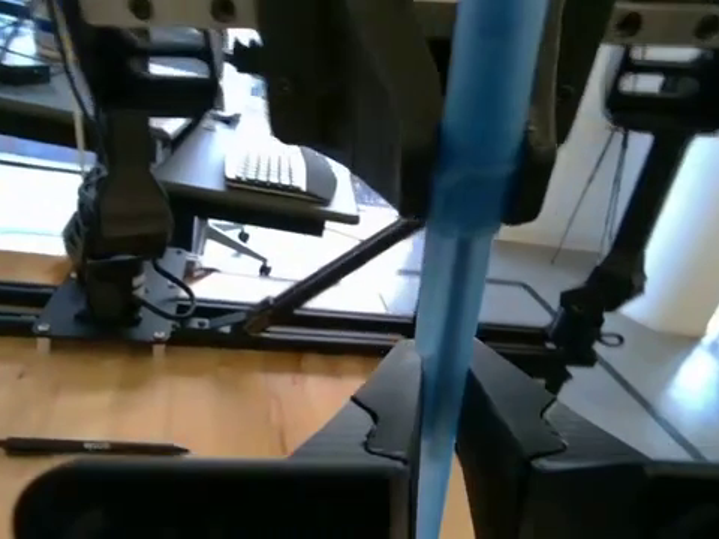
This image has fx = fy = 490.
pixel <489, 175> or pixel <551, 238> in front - pixel <489, 175>
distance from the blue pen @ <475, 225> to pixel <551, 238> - 155 inches
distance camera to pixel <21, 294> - 21 inches
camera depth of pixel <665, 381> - 106 inches
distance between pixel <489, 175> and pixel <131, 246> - 19 inches
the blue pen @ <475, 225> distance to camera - 3 inches
